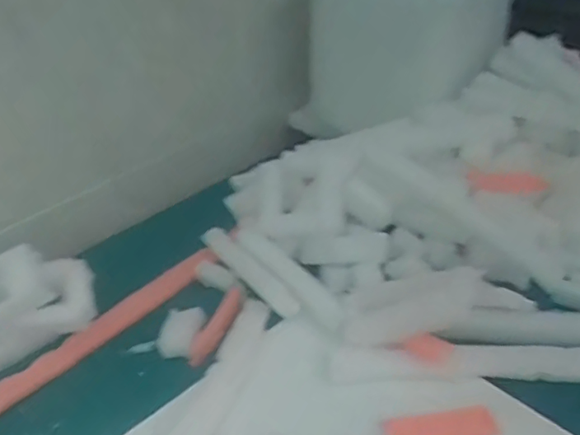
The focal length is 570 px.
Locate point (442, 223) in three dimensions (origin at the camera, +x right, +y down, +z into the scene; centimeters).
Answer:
(16.1, 0.7, 59.9)

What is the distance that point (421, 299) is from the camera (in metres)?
0.538

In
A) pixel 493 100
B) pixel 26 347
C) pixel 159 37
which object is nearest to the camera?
pixel 26 347

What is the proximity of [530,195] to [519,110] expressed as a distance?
101 millimetres

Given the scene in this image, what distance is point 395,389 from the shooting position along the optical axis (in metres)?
0.490

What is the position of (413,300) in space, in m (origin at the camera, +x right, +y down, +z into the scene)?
(0.116, 0.078, 0.537)

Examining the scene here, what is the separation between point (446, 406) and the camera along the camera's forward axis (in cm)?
47.9

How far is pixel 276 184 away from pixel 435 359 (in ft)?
0.851

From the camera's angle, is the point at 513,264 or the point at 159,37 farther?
the point at 159,37

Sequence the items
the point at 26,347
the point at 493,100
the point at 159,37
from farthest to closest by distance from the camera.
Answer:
the point at 159,37
the point at 493,100
the point at 26,347

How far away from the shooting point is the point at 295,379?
1.642 ft

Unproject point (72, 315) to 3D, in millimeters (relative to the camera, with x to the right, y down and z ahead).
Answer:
(-213, 97, 560)

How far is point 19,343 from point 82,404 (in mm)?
93

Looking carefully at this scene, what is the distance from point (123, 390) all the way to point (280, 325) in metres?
0.158

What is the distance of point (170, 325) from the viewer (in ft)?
1.863

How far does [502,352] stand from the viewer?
0.503 meters

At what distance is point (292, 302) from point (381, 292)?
0.289 feet

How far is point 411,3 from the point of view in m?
0.644

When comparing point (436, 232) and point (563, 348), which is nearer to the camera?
point (563, 348)

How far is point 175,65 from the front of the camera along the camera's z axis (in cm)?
79.4

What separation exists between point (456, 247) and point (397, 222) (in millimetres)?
69

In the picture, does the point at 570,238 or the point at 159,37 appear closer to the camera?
the point at 570,238

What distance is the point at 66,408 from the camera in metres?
0.520
